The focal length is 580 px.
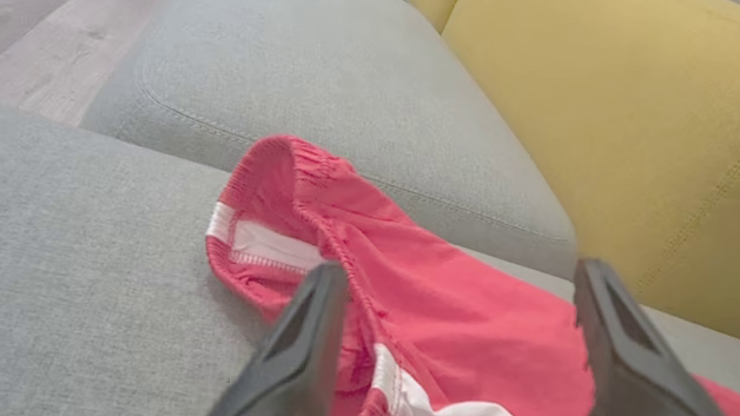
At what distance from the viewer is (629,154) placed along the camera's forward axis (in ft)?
2.408

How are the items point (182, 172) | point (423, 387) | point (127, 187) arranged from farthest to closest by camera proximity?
point (182, 172), point (127, 187), point (423, 387)

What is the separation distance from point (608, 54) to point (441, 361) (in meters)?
0.734

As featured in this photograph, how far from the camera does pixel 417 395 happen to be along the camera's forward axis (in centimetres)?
22.2

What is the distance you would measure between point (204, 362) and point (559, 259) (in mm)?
527

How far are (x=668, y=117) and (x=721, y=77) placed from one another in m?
0.077

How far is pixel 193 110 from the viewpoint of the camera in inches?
21.99

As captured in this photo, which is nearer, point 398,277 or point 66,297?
point 66,297

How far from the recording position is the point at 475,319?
0.945 feet

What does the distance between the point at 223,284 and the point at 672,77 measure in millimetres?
654

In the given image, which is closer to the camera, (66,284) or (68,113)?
(66,284)

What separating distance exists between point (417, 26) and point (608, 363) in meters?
1.284

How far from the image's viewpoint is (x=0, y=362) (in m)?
0.220

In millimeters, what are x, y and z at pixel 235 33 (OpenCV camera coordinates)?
(-153, -201, 702)

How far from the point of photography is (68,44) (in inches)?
52.30

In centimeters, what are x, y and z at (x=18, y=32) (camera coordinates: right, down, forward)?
(-70.5, -35.5, 127.4)

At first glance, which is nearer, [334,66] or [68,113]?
[334,66]

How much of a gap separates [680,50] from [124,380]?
0.752 meters

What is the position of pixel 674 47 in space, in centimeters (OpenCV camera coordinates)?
(40.6, -21.6, 72.8)

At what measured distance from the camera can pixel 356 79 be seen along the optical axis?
72.1 centimetres

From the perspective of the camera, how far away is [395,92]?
747 millimetres

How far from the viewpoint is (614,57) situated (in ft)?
2.733

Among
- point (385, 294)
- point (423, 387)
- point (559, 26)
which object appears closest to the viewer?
point (423, 387)
